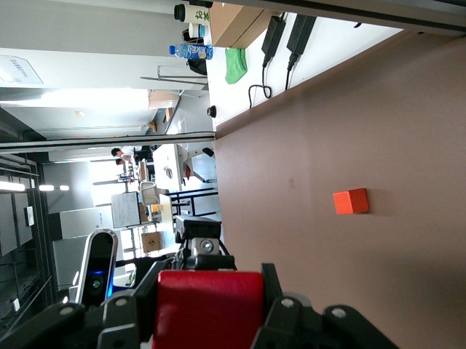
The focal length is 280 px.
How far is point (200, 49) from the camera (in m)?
1.357
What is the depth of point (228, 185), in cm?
134.3
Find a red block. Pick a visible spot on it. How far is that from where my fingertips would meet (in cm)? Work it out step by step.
Where the fingertips would meet: at (216, 278), depth ≈ 16.4 cm
Red block: at (350, 201), depth ≈ 58.4 cm
Forward = object depth − fingertip depth = 58.4 − 16.4 = 42.0 cm
Right of the fingertips ≈ 25.1 cm
Down from the fingertips ≈ -0.6 cm
Distance = √(forward² + right² + down²) = √(42.0² + 25.1² + (-0.6)²) = 48.9 cm
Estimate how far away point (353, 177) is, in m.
0.630
